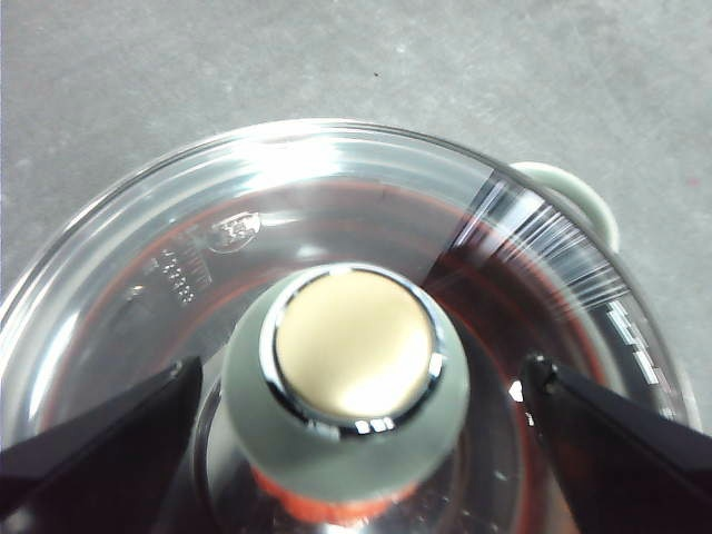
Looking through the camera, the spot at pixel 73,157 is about 38.3 centimetres away.
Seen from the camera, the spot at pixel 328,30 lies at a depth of 46.9 centimetres.
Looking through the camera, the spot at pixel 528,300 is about 23.4 centimetres away.
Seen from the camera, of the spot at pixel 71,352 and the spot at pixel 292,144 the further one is the spot at pixel 292,144.
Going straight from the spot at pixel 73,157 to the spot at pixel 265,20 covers 21.2 centimetres.
